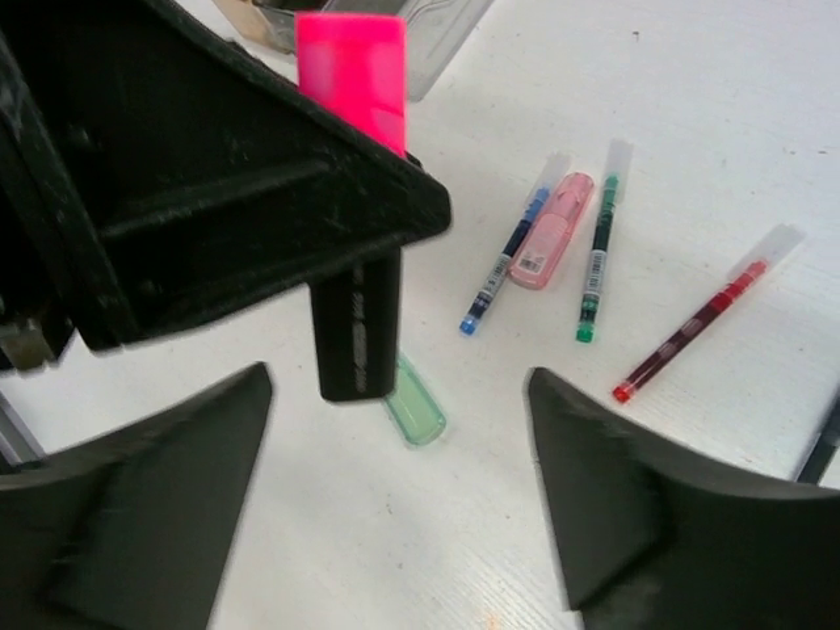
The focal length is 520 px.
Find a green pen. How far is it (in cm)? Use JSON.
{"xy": [620, 156], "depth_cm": 34.6}
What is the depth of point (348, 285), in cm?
14.0
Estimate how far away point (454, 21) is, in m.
0.434
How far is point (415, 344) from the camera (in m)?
0.352
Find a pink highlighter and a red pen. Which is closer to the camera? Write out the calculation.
Pink highlighter: at (538, 256), depth ≈ 32.9 cm
Red pen: at (782, 236), depth ≈ 29.7 cm
Comparison: 29.7 < 32.9
Closer: red pen
